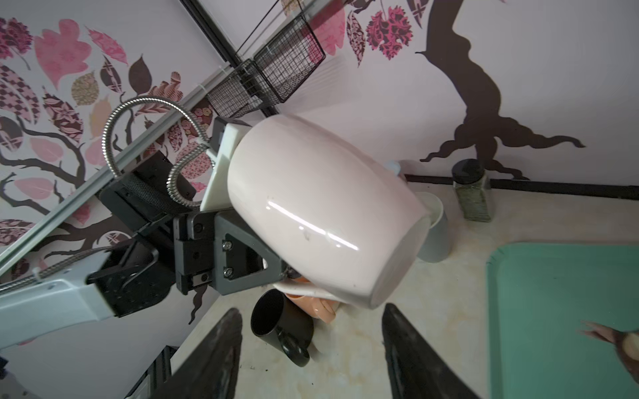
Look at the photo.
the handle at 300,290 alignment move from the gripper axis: 5 millimeters left, then 41 millimeters down
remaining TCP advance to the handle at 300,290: 48 millimeters
